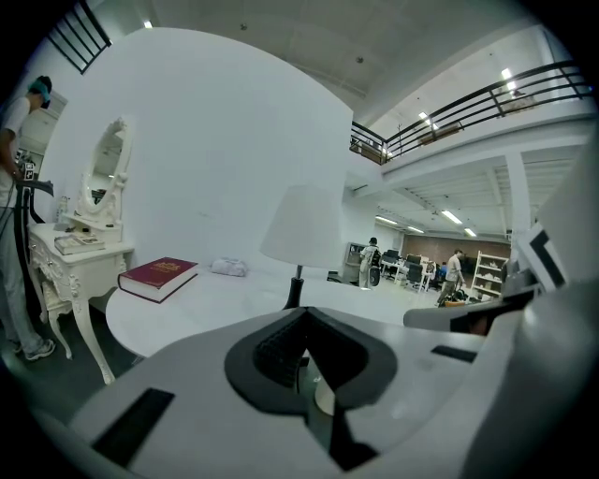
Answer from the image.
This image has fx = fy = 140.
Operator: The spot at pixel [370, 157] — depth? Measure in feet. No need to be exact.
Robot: 9
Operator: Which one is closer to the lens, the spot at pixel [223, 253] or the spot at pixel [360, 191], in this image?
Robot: spot at pixel [223, 253]
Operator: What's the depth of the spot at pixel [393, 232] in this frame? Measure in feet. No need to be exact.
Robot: 16
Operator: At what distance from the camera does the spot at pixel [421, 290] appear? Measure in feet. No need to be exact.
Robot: 13
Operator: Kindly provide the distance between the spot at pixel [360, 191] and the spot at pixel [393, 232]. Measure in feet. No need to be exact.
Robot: 8
